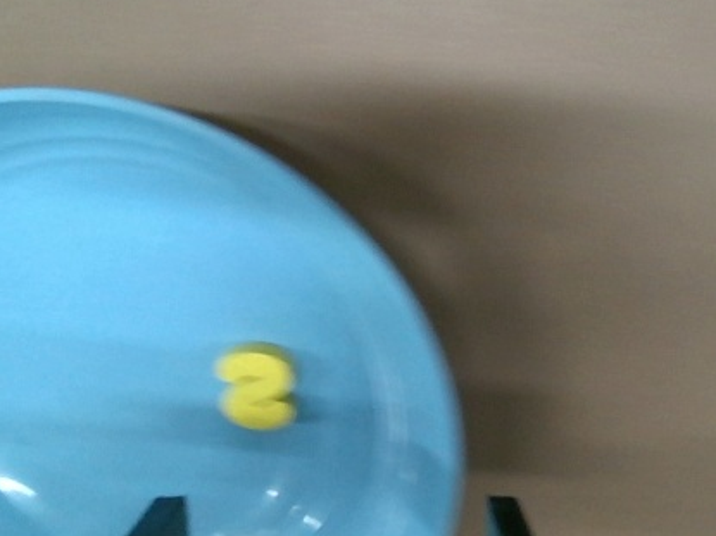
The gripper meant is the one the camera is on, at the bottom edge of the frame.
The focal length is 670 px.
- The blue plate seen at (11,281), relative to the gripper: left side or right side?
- Left.
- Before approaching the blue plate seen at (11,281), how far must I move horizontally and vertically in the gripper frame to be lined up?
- Left: 0.091 m, then up: 0.057 m.
